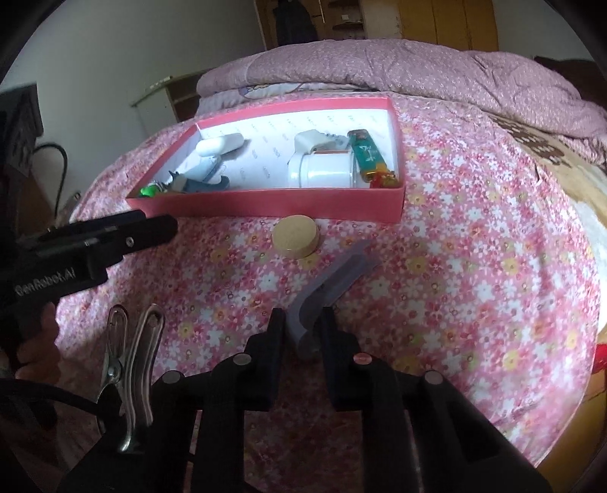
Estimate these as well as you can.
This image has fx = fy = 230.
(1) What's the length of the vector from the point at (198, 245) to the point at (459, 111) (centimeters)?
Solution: 50 centimeters.
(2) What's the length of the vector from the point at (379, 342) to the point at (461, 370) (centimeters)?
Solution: 5 centimeters.
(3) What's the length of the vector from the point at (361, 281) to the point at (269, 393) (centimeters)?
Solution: 9 centimeters.
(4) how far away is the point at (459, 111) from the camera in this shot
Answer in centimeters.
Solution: 32 centimeters.
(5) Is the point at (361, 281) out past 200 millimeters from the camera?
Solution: No.
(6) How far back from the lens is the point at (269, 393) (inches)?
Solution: 3 inches.
